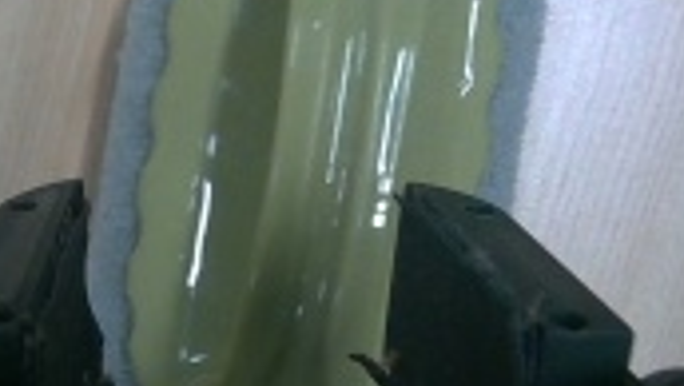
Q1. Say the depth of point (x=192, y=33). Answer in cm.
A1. It's 16.2 centimeters away.

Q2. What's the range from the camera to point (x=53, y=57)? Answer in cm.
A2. Close to 18.5 centimeters.

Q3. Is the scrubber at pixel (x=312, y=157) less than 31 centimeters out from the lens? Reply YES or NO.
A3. YES

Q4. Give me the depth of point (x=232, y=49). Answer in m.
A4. The depth is 0.160 meters.

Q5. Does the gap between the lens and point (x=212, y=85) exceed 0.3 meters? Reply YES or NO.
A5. NO

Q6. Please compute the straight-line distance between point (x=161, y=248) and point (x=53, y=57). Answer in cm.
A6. Looks like 5.6 centimeters.

